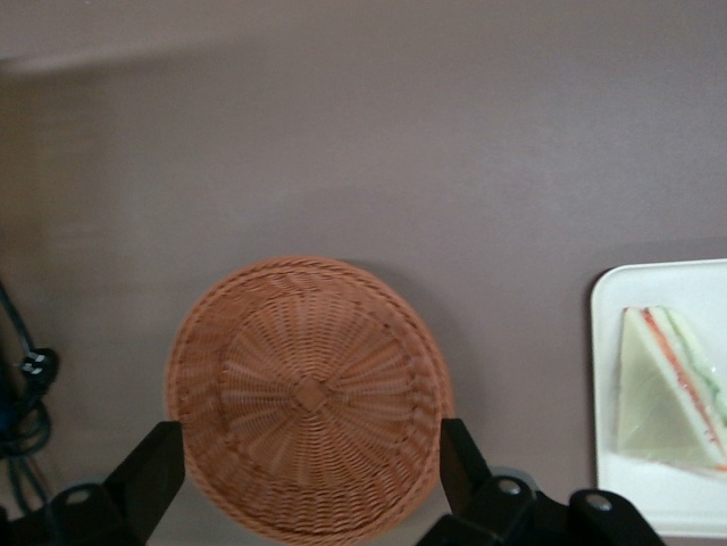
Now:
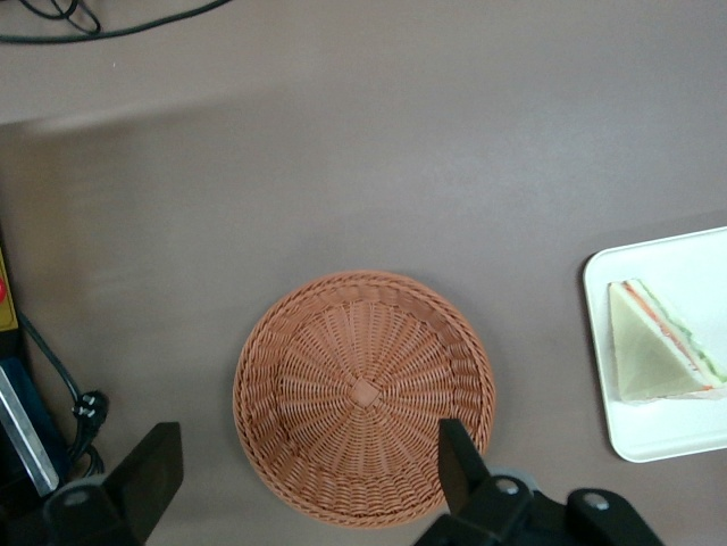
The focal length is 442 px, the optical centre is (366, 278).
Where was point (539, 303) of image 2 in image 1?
[530, 320]
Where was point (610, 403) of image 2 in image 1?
[604, 454]
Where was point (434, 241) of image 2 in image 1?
[412, 232]
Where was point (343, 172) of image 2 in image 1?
[316, 140]
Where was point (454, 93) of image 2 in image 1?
[457, 54]
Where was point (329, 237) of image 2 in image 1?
[294, 214]
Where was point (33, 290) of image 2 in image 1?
out of view
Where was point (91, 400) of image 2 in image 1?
[39, 358]
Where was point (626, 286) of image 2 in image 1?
[646, 314]
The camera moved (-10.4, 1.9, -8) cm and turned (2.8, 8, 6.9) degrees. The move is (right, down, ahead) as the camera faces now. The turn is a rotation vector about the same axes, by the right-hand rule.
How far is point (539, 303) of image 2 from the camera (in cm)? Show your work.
In image 1: (530, 320)
Lens distortion: small
Without the rotation = (530, 320) rotated by (-2.8, -8, -6.9) degrees = (468, 324)
Shift in x = 468 - 539 = -71 px
Pixels from centre = 468 - 366 = 102 px
Depth = (focal length * move right - pixels from centre * move ahead) / shift = (442 * (-10.4) - 102 * (-8)) / (-71) = (-4596.8 - (-816)) / (-71) = -3780.8 / (-71) = 53.3 cm
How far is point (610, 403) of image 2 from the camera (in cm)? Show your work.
In image 1: (604, 454)
Lens distortion: small
Without the rotation = (604, 454) rotated by (-2.8, -8, -6.9) degrees = (552, 442)
Shift in x = 552 - 610 = -58 px
Pixels from centre = 552 - 366 = 186 px
Depth = (focal length * move right - pixels from centre * move ahead) / shift = (442 * (-10.4) - 186 * (-8)) / (-58) = (-4596.8 - (-1488)) / (-58) = -3108.8 / (-58) = 53.6 cm
